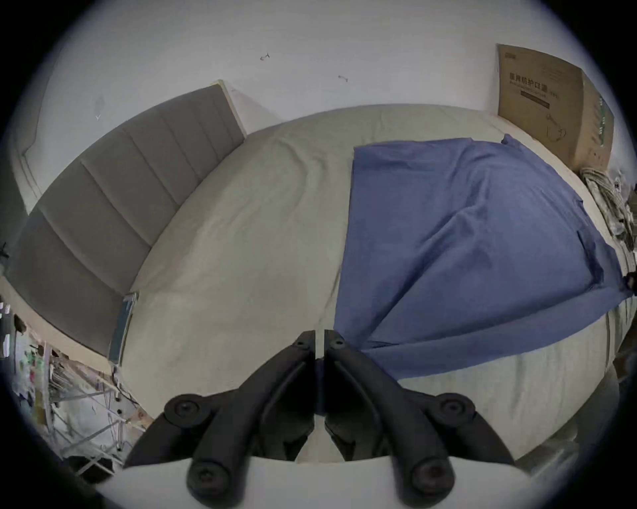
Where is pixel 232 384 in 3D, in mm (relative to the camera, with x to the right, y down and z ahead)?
(-89, 132, 151)

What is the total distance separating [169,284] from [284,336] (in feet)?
0.84

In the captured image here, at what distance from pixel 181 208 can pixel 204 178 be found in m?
0.18

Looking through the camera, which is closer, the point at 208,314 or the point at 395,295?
the point at 395,295

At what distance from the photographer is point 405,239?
208 millimetres

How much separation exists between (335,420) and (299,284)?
147 mm

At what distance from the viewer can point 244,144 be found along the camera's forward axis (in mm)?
730

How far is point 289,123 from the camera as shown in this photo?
766mm

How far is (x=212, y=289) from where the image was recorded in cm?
23.6

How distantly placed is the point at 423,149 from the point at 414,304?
1.046ft

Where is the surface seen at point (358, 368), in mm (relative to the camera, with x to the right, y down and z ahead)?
(17, 48, 70)

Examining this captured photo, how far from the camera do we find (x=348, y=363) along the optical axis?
0.244 ft

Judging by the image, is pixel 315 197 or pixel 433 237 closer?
pixel 433 237

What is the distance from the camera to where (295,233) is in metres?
0.26

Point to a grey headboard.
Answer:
(103,206)

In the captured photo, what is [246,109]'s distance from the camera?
766 mm

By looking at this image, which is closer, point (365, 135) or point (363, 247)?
point (363, 247)

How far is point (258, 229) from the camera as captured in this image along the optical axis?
0.29 metres
